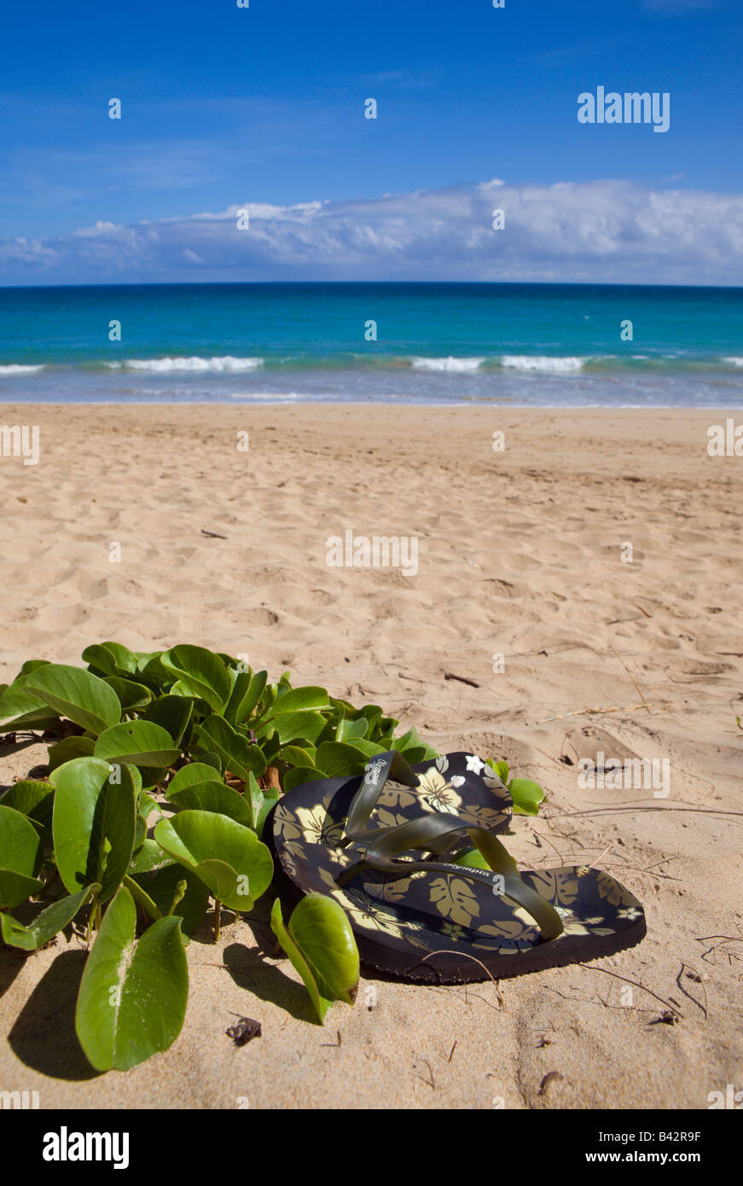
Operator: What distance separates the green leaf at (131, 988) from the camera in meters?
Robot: ~0.521 m
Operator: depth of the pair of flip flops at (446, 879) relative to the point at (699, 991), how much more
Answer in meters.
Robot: ~0.094 m
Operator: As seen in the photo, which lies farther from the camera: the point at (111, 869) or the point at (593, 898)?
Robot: the point at (593, 898)
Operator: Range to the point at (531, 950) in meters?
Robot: ~0.594 m
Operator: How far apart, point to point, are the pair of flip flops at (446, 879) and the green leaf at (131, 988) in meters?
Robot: ~0.240 m
